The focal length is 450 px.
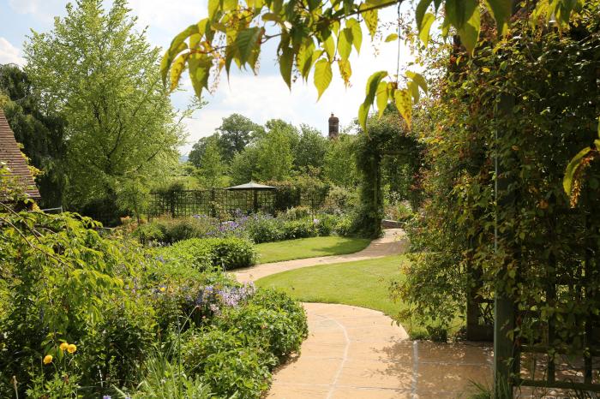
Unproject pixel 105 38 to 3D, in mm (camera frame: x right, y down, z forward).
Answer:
(-8484, -7060, 19562)

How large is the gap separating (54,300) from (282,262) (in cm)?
746

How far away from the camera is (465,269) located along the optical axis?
397 cm

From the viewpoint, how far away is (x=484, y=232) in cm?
273

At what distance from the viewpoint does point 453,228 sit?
12.3ft

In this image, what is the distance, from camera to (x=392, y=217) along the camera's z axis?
16984 mm

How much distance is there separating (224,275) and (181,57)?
15.4 feet

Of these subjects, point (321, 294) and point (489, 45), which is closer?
point (489, 45)

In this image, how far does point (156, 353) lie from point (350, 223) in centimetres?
1136

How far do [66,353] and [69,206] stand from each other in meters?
19.8

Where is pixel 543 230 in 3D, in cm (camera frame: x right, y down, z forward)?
(131, 17, 241)

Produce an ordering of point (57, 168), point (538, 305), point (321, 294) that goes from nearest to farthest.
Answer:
point (538, 305) < point (321, 294) < point (57, 168)

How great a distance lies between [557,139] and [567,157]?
10cm

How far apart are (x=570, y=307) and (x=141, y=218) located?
11658 mm

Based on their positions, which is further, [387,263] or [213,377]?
[387,263]

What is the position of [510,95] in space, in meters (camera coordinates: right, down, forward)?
(1.19, -0.59, 2.54)

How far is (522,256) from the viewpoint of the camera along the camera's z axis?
2512mm

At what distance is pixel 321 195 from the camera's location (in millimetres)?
18391

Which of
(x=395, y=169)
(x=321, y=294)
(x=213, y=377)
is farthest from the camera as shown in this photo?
(x=395, y=169)

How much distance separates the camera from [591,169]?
2.15 meters

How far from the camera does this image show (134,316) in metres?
3.22

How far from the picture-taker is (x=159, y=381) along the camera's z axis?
2752mm

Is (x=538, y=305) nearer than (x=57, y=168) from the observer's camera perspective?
Yes
